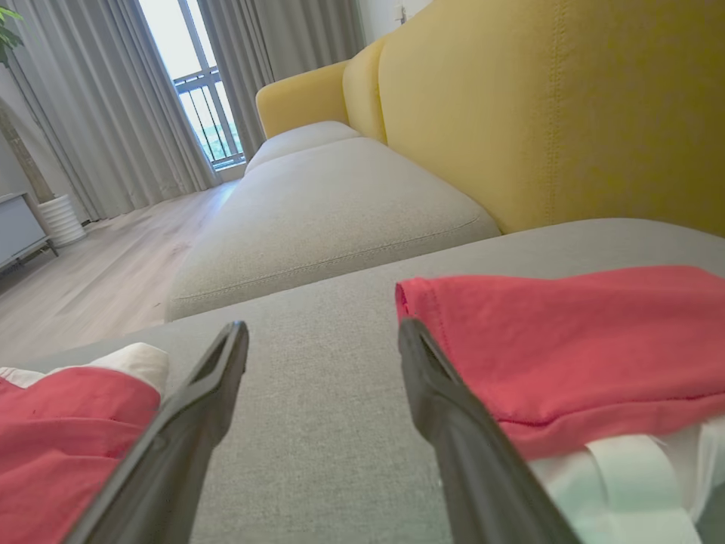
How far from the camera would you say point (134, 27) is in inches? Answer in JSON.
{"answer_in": 115.3}
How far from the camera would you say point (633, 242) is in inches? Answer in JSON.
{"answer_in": 14.5}
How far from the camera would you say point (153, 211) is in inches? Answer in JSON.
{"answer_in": 122.6}
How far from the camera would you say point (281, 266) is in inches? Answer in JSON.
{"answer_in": 21.9}
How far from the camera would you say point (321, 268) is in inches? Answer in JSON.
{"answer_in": 21.7}
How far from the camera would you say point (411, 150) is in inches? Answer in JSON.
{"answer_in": 44.7}
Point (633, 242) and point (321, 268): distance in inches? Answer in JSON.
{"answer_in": 14.1}
